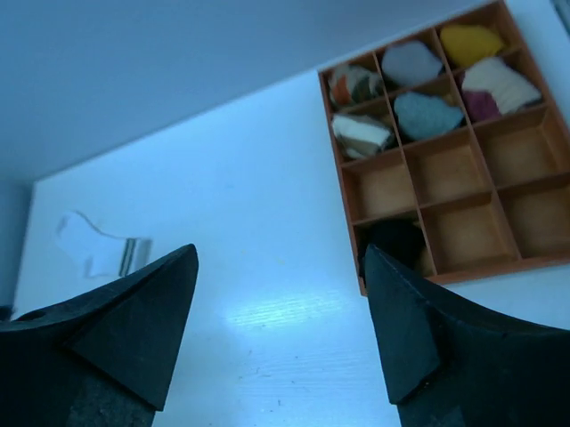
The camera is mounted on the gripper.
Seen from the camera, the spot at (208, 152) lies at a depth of 26 in.
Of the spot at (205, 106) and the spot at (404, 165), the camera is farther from the spot at (205, 106).
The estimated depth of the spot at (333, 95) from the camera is 20 in.
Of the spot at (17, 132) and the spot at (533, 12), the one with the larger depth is the spot at (17, 132).
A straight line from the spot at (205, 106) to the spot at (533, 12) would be 21 in long.
